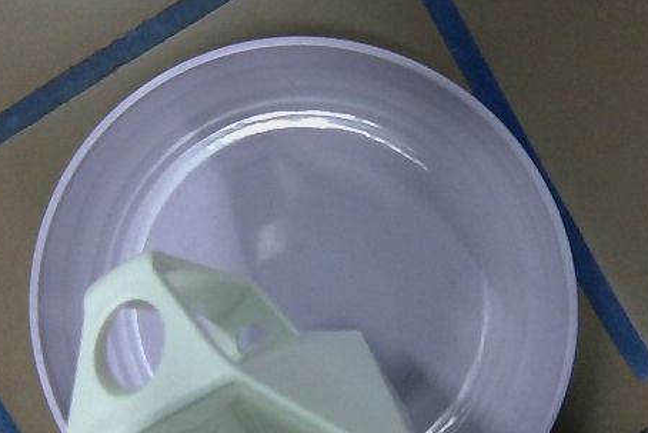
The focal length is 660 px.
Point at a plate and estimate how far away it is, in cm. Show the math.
Position in the image: (326, 170)
Endpoints: (50, 202), (575, 312)
Size in pixels = √((575 − 50)² + (312 − 202)²) = 536 px
Real size ≈ 19.3 cm
Depth = focal length × real size / size in pixels = 660 × 19.3 / 536 = 23.8 cm
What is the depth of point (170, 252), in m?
0.259
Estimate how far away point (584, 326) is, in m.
0.264
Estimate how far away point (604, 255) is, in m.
0.261
